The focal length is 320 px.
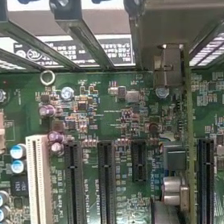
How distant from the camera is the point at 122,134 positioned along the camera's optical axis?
0.649ft

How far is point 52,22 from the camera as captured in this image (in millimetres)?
101

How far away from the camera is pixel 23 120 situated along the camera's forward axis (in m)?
0.20

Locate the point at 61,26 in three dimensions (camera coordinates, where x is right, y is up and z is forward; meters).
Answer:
(-0.015, 0.025, 0.099)

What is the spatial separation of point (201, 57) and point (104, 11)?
0.245 feet

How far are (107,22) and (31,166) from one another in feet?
0.39

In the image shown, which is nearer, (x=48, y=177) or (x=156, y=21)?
(x=156, y=21)

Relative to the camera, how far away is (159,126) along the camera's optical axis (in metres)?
0.20

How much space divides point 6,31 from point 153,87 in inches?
4.28

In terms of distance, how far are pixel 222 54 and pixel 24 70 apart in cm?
11.3

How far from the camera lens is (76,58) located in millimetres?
162

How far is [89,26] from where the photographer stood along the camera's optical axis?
0.339 ft

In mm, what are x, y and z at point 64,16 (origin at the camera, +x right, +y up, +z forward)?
(-13, 26, 93)

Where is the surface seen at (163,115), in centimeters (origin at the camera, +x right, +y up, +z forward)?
(3.2, -0.2, 19.6)

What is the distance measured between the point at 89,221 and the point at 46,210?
0.03m

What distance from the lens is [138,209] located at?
7.73 inches

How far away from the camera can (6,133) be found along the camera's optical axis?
8.01 inches

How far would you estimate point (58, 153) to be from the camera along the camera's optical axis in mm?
198

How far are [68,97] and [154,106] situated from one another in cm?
5.3

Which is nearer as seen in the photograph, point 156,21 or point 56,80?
point 156,21
